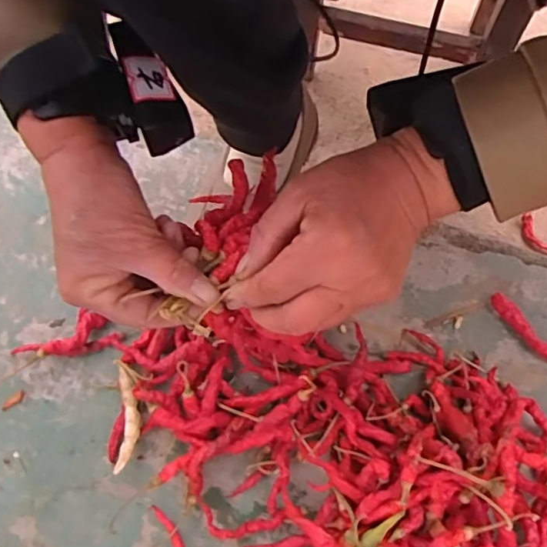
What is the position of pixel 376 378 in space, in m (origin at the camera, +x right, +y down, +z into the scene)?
(0.086, 0.087, 0.444)

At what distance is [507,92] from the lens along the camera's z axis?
25.6 centimetres

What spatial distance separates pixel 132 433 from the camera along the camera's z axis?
431 mm

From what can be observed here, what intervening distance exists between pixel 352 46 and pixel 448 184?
51.9 centimetres

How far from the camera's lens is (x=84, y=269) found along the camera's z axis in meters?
0.280

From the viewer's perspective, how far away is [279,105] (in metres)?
0.385

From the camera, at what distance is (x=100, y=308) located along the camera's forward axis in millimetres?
285

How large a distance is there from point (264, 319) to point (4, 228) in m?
0.368

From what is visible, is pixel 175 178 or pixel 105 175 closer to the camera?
pixel 105 175

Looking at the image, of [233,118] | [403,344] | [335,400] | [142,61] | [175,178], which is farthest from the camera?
[175,178]

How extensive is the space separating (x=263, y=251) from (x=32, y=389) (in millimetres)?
297

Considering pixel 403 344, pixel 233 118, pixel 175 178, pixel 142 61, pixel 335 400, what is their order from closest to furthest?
pixel 142 61, pixel 233 118, pixel 335 400, pixel 403 344, pixel 175 178

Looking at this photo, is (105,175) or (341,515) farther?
(341,515)

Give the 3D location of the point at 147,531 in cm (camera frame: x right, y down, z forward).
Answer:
(-9.8, 20.1, 41.3)

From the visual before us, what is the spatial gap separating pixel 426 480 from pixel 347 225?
0.695ft

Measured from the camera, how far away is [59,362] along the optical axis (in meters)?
0.474

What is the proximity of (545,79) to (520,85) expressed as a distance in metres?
0.011

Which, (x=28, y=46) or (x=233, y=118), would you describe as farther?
(x=233, y=118)

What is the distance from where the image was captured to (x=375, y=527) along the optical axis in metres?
0.374

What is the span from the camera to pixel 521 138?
0.254 meters

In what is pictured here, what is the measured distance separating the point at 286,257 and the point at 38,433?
0.312 meters

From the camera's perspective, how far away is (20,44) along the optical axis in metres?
0.274

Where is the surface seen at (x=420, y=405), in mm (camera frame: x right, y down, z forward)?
(117, 105, 425)
